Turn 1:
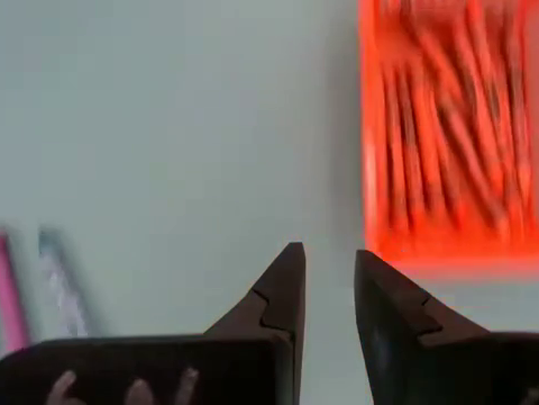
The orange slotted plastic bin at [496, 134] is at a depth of 19.2 cm.
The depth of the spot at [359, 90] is 20.8 cm.
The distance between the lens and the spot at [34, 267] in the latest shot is 21.1 cm.
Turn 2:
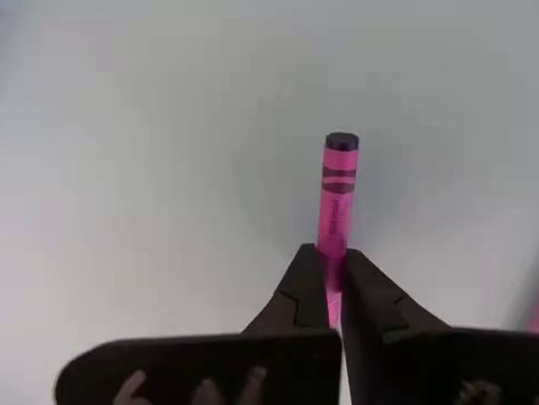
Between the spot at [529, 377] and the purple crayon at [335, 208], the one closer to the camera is the spot at [529, 377].
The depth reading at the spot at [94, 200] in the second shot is 11.9 cm.
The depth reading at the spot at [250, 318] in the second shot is 12.8 cm.
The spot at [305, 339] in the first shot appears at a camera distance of 19.9 cm.
